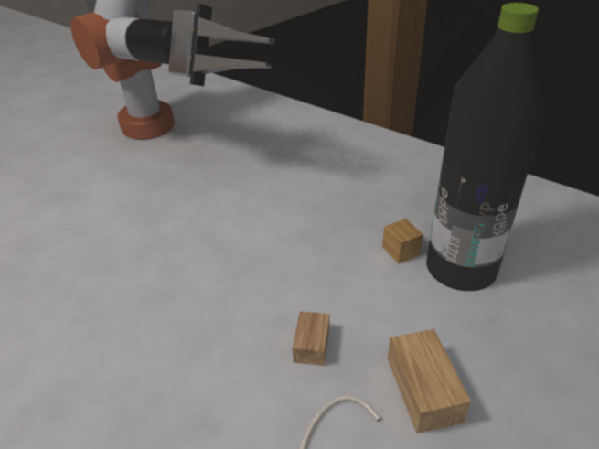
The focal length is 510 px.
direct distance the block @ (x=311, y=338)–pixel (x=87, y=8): 2531 millimeters
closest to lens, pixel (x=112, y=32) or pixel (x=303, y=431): pixel (x=303, y=431)
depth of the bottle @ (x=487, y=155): 486 millimeters
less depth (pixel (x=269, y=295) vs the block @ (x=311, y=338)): the block @ (x=311, y=338)
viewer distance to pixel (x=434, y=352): 496 millimeters
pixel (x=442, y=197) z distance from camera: 556 millimeters
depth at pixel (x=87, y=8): 2518 millimeters
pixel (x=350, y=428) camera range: 479 millimeters
